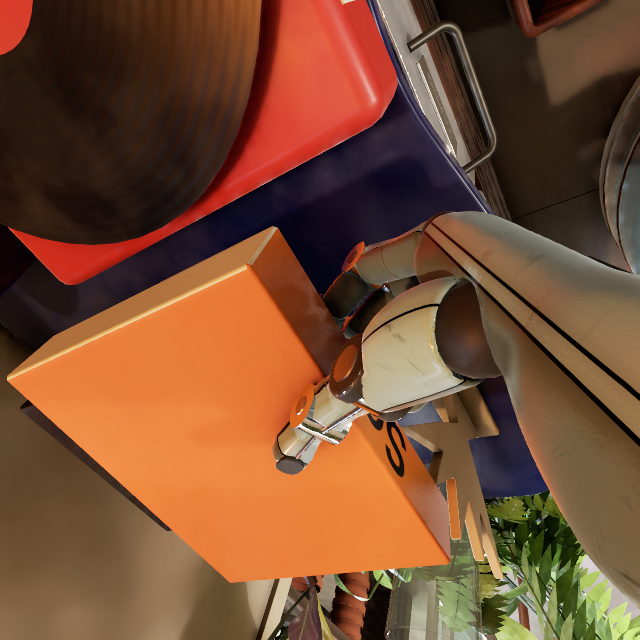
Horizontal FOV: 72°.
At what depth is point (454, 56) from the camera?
2.046ft

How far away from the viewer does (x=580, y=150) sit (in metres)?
0.655

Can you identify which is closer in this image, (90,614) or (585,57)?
(90,614)

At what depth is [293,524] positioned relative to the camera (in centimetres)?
23.3

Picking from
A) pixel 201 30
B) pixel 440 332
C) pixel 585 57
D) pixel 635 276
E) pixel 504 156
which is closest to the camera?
pixel 635 276

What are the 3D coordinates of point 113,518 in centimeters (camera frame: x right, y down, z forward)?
(-27.9, 26.8, 59.1)

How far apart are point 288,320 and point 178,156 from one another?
0.403 ft

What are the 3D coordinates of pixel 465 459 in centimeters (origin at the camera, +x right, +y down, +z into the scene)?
(12.1, 11.6, 36.3)

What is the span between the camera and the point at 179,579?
649 mm

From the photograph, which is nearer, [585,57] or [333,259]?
[333,259]

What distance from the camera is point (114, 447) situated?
0.737 ft

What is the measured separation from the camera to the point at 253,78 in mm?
193

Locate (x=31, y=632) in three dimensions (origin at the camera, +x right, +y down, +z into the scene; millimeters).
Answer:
(-319, 346, 484)

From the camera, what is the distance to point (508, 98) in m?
0.638

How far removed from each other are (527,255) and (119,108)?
0.688 feet

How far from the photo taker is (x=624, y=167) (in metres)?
0.542

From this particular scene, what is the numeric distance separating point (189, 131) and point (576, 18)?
1.986 ft

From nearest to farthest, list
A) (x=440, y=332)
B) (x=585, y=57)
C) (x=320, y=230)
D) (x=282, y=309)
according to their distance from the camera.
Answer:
(x=440, y=332), (x=282, y=309), (x=320, y=230), (x=585, y=57)

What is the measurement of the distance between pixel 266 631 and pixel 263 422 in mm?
738

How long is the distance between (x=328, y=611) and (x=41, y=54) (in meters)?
2.498

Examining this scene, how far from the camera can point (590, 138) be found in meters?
0.642

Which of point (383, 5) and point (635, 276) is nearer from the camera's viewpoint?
point (635, 276)

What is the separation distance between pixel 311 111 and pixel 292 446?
15.4 cm
